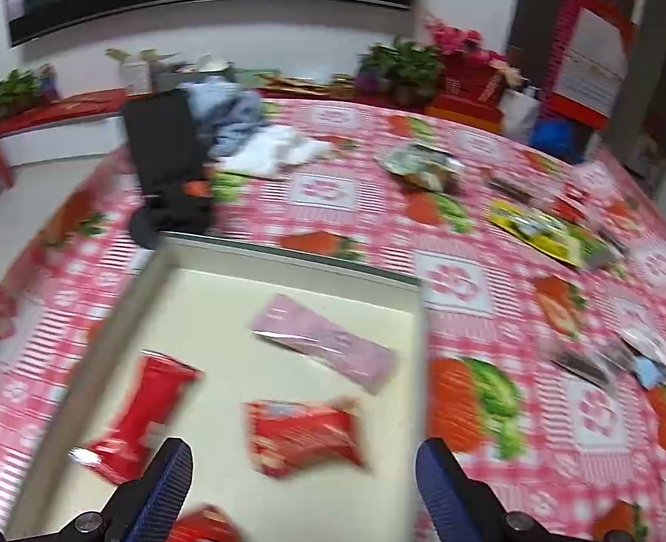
Q: Camera distance of the red wrapped snack near column 304, row 435? [cm] Leave out the unit.
A: 19.4
Q: I wonder if the black phone stand near column 166, row 169 is further away from the camera than the long red packet near column 138, row 416. Yes or no?
A: yes
Q: How far away does the yellow-green packet near column 538, row 228 sit from the point where this was shot? [cm] Leave out the unit.
A: 41.3
Q: Tell me which of the shallow cream box near column 413, row 419 and the pink packet near column 326, row 344 sits nearer to the lens.
A: shallow cream box
Q: Please tell me the depth of the spot at pixel column 239, row 56 as seen from the camera. [cm] Leave out the unit.
A: 147.5
Q: How much depth separates the foil bag near column 423, row 166 from the spot at pixel column 10, row 220? [cm] Leave out the unit.
A: 79.3
Q: Tell me the distance from the viewpoint to the spot at pixel column 381, row 393. [cm] Leave out the unit.
A: 24.2
Q: The shallow cream box near column 413, row 419 to the black phone stand near column 166, row 169, how far? [cm] Leave out the unit.
A: 26.7
